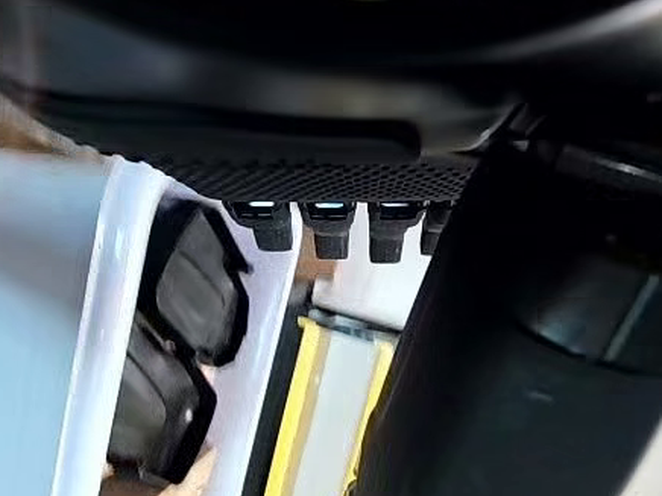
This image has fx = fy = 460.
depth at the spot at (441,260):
7.0 cm.
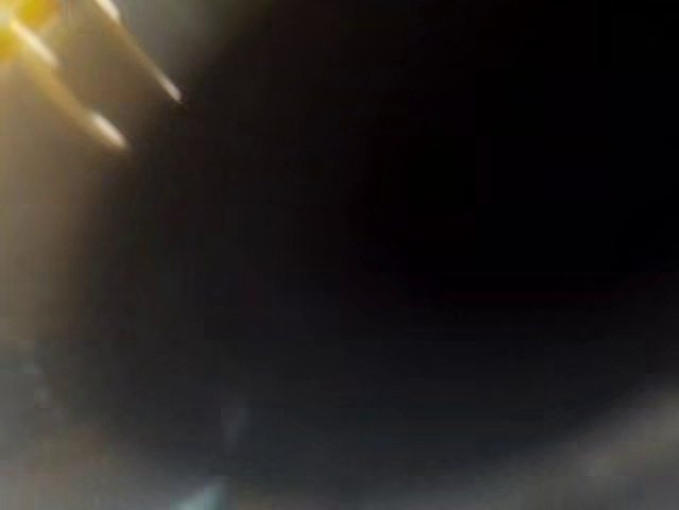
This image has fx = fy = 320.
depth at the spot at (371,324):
6.9 cm.
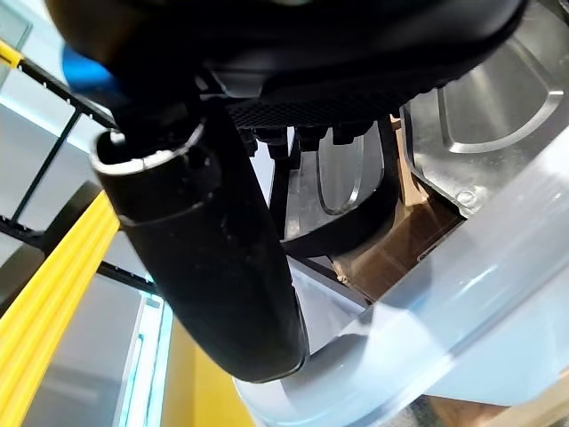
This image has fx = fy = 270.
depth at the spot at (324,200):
32.1 cm.
